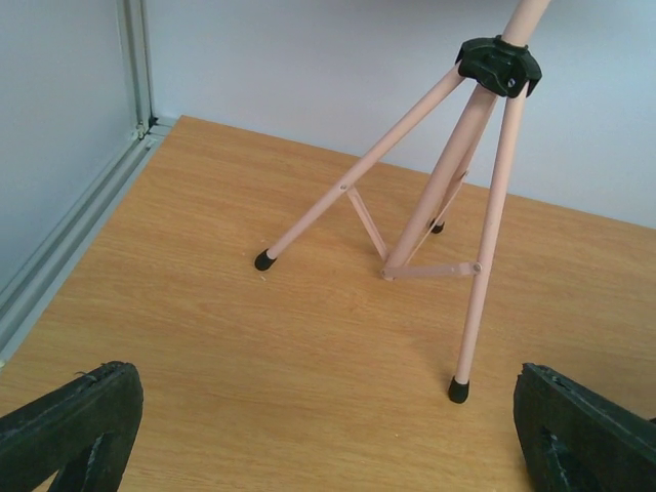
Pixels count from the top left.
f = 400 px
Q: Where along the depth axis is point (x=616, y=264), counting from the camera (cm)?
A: 65.1 centimeters
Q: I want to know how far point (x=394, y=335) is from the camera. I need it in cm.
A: 46.2 centimeters
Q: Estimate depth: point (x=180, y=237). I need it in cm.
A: 49.3 centimeters
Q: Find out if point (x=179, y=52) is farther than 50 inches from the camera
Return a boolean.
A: false
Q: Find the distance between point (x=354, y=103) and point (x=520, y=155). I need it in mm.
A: 296 millimeters
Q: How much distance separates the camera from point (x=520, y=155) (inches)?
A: 26.6 inches
